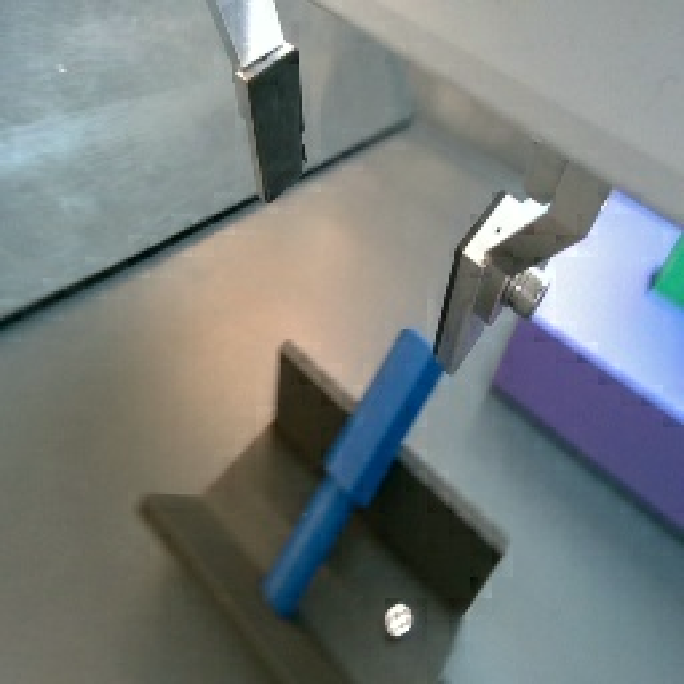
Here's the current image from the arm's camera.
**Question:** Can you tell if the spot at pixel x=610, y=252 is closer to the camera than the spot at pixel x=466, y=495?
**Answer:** no

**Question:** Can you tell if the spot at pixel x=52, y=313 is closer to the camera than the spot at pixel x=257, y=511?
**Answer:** no

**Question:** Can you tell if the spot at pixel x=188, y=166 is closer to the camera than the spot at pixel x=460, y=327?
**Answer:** no

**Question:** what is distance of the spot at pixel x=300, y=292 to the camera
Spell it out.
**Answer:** thirty-one centimetres

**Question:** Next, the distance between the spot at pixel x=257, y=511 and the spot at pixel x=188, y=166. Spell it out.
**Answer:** twenty-two centimetres

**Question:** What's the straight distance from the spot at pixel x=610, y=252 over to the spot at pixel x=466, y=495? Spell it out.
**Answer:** twenty centimetres

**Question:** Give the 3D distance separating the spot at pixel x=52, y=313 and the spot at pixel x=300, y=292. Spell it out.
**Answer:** sixteen centimetres

